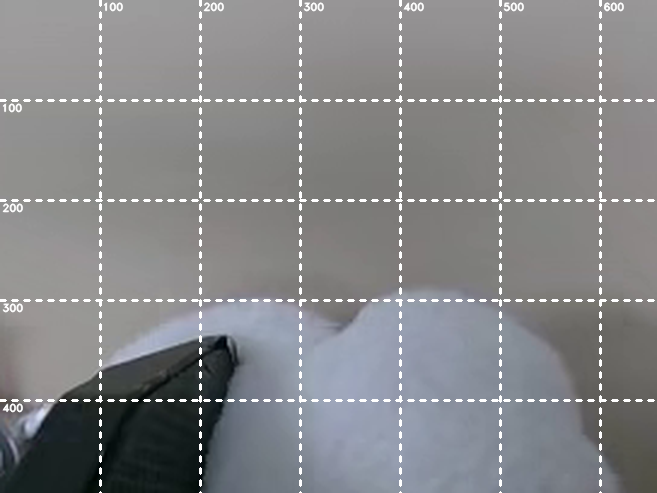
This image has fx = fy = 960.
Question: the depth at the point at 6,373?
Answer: 15.0 centimetres

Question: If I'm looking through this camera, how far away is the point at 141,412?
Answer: 7.8 centimetres

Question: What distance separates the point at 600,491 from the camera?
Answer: 9.5 centimetres

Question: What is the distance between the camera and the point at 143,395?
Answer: 8.0 centimetres

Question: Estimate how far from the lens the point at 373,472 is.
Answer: 9.1 centimetres

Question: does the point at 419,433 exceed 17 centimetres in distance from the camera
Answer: no

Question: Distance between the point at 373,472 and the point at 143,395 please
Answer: 2.4 centimetres

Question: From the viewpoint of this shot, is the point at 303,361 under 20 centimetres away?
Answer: yes

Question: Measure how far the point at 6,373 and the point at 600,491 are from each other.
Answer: 9.4 centimetres

